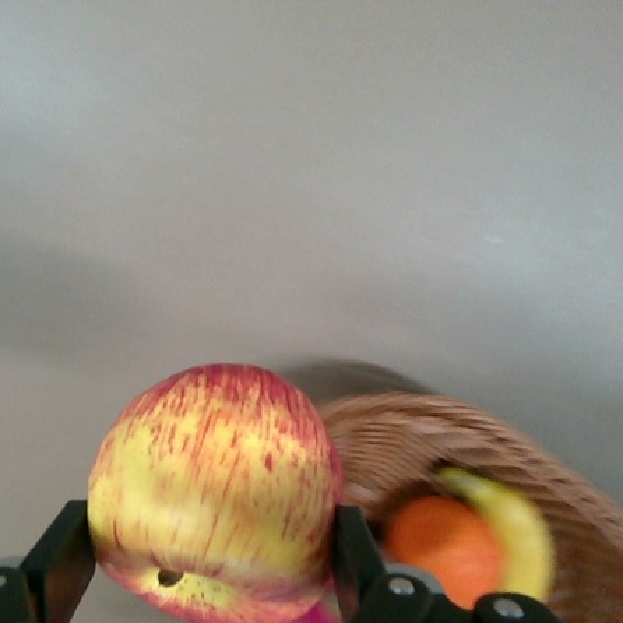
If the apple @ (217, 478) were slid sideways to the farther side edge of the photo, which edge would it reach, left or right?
Right
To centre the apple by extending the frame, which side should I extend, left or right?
Left
